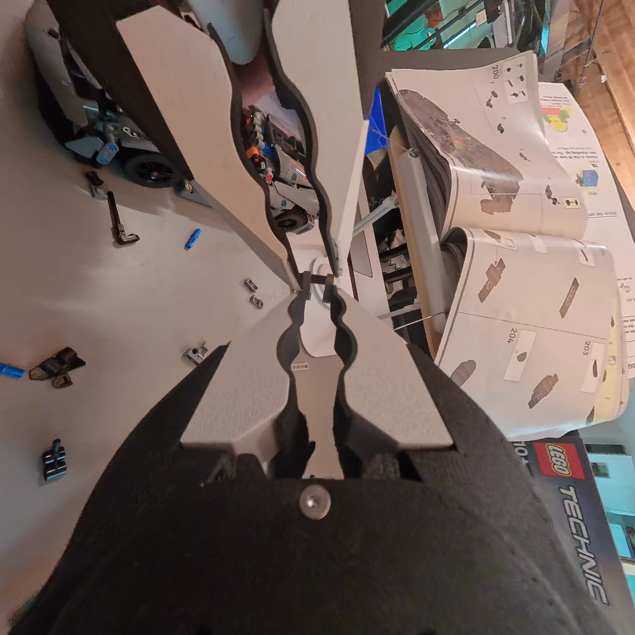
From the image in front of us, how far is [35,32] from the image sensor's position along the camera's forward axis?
0.16 metres

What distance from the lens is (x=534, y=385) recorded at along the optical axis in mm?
277

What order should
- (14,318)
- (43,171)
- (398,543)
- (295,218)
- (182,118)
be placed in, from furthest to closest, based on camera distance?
(295,218) > (43,171) > (14,318) > (182,118) > (398,543)

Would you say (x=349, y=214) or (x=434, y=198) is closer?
(x=349, y=214)

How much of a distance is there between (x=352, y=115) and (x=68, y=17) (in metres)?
0.08

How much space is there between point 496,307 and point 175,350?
29.2 centimetres

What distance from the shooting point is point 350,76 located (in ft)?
0.29

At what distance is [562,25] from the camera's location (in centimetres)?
431.3

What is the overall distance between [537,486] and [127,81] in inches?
20.15

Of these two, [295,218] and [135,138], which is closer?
[135,138]

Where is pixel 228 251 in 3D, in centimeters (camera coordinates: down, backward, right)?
(-7.1, -28.6, -9.6)

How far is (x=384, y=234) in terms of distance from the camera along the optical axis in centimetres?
205.6

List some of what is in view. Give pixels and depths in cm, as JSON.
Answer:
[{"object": "desk", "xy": [86, 309], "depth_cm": 17.7}]

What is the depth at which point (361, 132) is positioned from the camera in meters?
0.10

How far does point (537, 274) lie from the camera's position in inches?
10.28

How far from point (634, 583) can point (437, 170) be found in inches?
290.17

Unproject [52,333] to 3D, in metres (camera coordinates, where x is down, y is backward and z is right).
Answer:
(0.010, -0.162, -0.161)

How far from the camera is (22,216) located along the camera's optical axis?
16.2cm
